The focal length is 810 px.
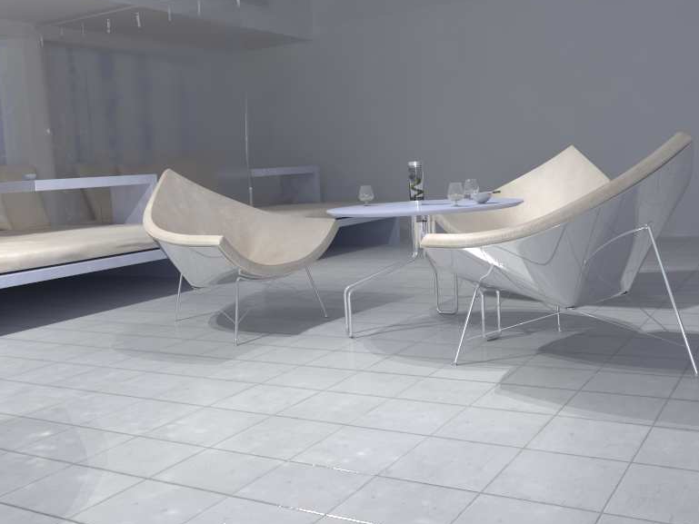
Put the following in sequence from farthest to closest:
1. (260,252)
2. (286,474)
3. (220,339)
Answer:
(260,252) → (220,339) → (286,474)

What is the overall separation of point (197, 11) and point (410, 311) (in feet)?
9.36

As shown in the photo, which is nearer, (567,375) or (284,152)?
(567,375)

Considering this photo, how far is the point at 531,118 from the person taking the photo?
23.0 feet

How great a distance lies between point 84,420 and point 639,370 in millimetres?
1748

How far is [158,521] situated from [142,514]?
60mm

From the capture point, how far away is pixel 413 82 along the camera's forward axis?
752cm

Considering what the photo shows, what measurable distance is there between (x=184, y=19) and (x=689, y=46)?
3890mm

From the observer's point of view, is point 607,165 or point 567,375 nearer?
point 567,375

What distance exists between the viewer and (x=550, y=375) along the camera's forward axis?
2643mm

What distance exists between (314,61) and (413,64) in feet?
3.60

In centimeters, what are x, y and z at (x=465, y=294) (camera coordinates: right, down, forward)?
(62, 17, 432)

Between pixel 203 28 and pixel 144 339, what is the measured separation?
269 centimetres

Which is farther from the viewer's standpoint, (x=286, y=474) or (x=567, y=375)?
(x=567, y=375)

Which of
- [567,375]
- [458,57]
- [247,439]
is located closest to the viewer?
[247,439]

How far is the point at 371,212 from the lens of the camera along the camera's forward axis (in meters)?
3.11

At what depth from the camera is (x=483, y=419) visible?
224 centimetres

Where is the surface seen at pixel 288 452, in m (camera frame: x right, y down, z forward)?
(-0.15, 0.48, 2.05)

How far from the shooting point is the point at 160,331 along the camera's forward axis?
377 cm

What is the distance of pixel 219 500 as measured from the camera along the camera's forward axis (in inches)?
69.9

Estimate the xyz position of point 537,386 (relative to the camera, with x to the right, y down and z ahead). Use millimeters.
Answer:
(582, 385, 2526)

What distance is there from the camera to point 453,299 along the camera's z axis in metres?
4.20

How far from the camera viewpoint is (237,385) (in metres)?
2.73
